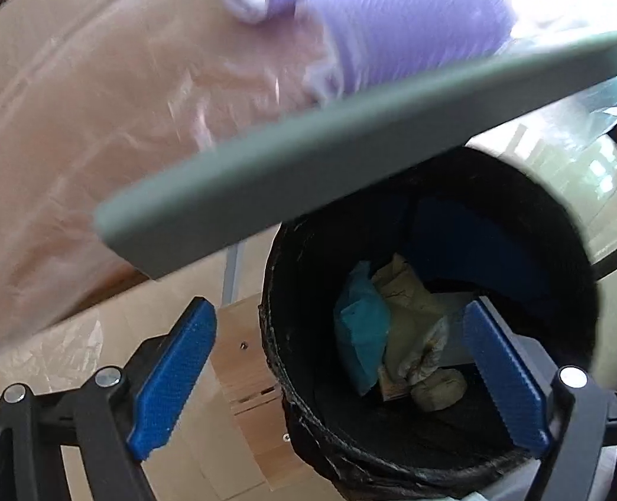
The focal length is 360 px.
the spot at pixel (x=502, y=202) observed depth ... 0.256 m.
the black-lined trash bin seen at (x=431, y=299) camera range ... 0.326 m.
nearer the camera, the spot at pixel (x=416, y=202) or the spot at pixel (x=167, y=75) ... The spot at pixel (x=167, y=75).
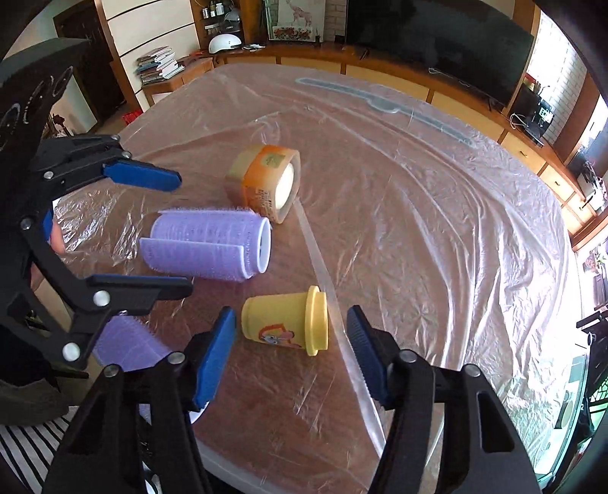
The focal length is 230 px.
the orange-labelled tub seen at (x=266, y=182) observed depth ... 0.128 m.
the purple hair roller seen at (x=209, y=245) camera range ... 0.115 m.
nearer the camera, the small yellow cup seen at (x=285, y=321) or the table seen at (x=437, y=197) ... The small yellow cup.
